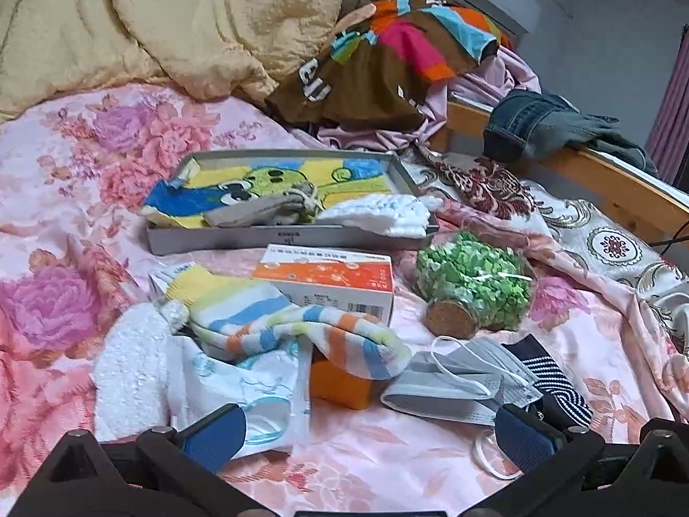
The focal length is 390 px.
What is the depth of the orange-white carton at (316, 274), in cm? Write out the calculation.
Real size: about 12.8 cm
Edge pixels: (260, 261), (393, 292)
Size in the image = sqrt((393 - 260)^2 + (292 - 261)^2) = 137 px
Distance from the camera = focal length * real size / size in the image = 390 * 12.8 / 137 = 36.4 cm
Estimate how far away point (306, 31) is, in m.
0.704
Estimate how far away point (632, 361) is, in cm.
35.9
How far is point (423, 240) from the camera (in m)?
0.432
